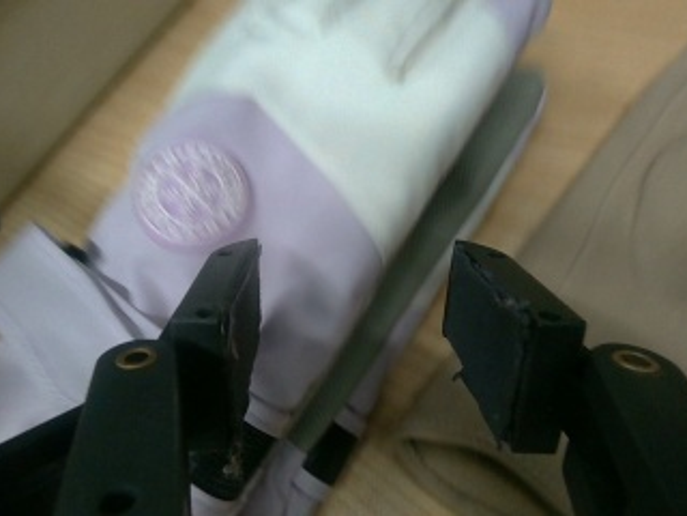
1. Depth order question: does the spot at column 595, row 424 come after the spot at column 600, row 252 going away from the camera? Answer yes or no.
no
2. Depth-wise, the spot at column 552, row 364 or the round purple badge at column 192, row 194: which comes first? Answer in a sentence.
I'd say the spot at column 552, row 364.
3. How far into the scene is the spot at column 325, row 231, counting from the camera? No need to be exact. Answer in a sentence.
It's 10 cm away.
